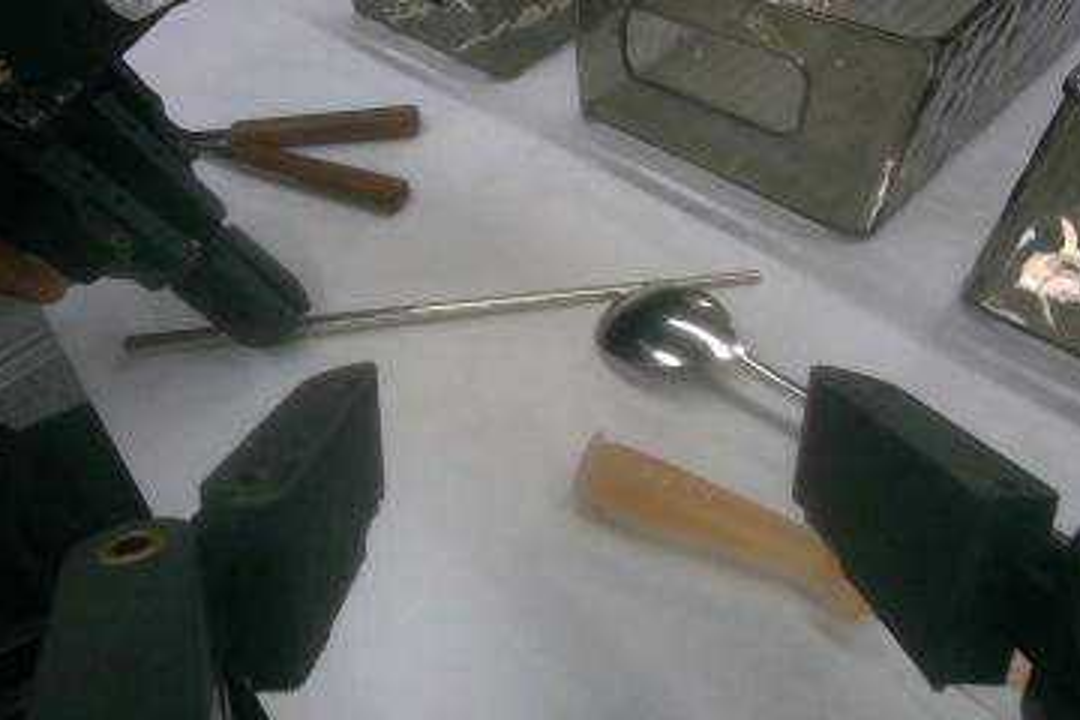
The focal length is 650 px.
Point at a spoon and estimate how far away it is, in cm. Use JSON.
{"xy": [664, 328], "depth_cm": 22.0}
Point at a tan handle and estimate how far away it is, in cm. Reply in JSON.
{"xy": [640, 487], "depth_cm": 17.7}
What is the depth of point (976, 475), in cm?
6.9
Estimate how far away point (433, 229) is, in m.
0.278
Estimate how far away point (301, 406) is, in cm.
8.5
